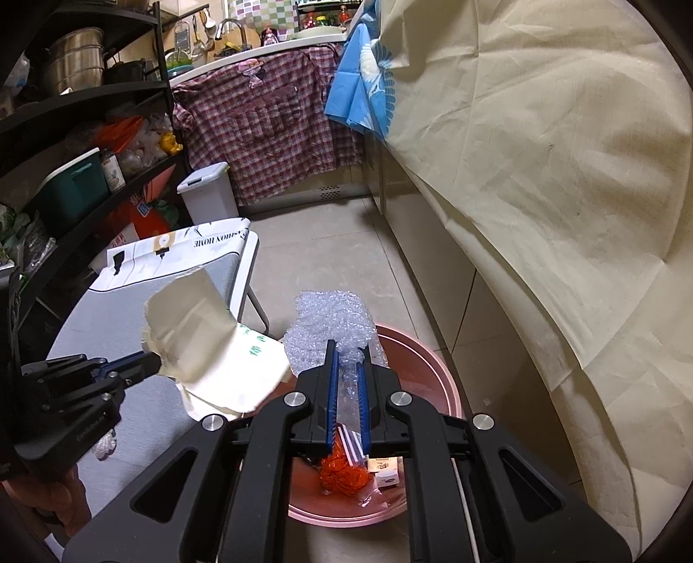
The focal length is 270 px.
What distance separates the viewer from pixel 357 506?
343 millimetres

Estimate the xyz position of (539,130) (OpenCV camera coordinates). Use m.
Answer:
(0.116, -0.092, 0.108)

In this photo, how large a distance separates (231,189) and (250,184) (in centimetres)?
9.3

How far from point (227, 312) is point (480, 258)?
22.2 centimetres

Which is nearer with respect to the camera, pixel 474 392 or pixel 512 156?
pixel 512 156

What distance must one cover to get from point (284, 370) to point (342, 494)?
13.67 inches

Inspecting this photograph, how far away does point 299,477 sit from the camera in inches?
14.44

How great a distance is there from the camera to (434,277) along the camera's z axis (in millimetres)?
517

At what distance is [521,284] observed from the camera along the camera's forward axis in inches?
5.71

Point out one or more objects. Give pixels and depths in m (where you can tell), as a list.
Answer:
- cream cloth (541,173): 0.116 m
- bag (216,359): 0.202 m
- basin (433,372): 0.288 m
- white crumpled scrap (104,446)

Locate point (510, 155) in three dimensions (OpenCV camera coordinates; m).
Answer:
(0.113, -0.089, 0.142)

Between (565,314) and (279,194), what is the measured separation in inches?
49.63

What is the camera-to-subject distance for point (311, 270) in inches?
35.48

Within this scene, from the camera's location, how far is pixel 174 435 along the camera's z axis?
0.19 meters

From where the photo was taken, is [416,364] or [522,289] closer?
[522,289]

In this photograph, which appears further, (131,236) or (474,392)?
(131,236)

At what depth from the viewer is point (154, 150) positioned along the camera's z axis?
825mm

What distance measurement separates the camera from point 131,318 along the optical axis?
0.34 meters
